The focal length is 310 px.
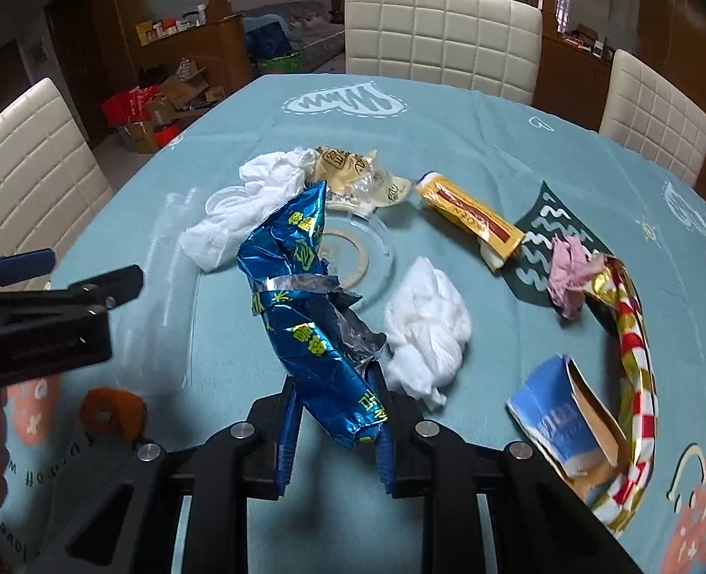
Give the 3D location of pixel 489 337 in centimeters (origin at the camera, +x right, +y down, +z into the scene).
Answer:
(8.0, 2.9, 16.9)

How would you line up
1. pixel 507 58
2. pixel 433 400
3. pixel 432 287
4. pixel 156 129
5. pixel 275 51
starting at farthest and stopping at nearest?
pixel 275 51, pixel 156 129, pixel 507 58, pixel 432 287, pixel 433 400

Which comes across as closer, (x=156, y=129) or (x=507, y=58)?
(x=507, y=58)

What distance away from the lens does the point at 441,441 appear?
0.233ft

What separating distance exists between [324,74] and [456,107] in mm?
250

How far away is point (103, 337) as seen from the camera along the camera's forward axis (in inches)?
3.46

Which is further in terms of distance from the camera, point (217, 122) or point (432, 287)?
point (217, 122)

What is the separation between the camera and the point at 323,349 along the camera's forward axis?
0.289ft

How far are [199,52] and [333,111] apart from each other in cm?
213.2

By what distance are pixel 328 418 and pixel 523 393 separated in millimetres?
117

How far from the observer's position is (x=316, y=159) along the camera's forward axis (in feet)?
0.706

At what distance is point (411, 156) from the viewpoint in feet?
0.917

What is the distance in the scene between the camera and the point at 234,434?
0.071 metres

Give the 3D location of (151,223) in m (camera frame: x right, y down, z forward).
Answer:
(-0.181, -0.059, 0.235)

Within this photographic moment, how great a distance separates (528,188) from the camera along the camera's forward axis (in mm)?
256

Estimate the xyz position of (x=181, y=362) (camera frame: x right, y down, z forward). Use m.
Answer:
(-0.100, 0.045, 0.159)

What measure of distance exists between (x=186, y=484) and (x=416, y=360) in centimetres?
10.6

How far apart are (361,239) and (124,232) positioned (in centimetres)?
21.9

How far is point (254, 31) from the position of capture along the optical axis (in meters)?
1.841

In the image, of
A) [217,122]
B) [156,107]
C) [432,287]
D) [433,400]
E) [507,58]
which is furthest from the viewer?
[156,107]

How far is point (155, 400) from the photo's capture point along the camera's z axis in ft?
0.473

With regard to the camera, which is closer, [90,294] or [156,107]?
[90,294]

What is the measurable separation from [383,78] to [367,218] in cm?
37.4
